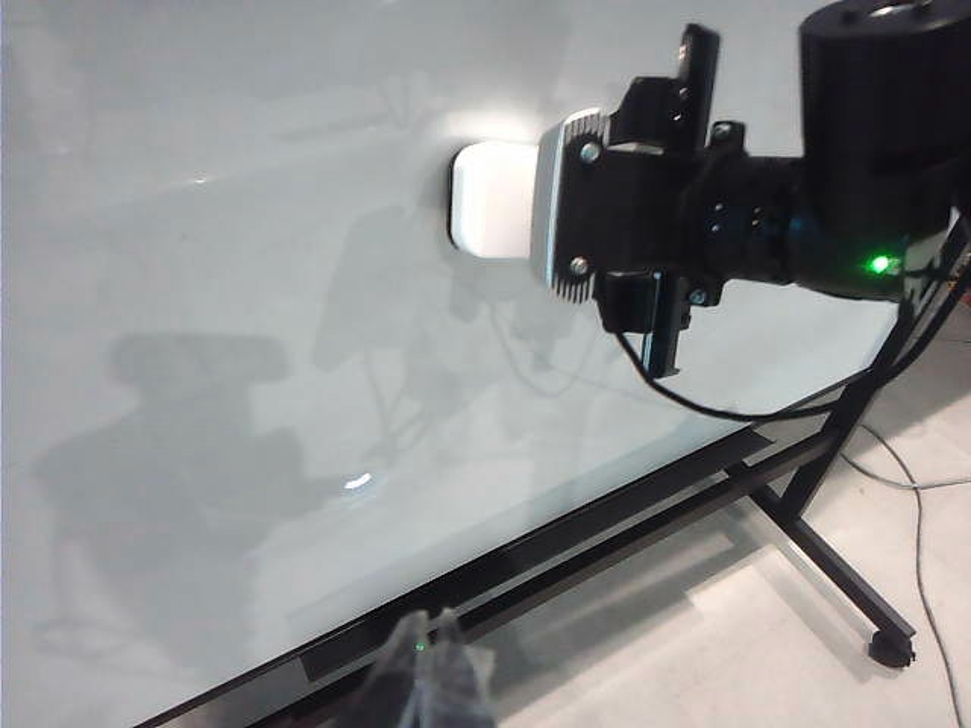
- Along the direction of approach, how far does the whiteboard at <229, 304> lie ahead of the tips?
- 26.8 cm
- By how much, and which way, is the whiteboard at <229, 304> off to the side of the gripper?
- 13.5 cm to the left
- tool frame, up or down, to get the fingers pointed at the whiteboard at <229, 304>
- down
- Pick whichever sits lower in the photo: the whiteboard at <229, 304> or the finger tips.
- the finger tips
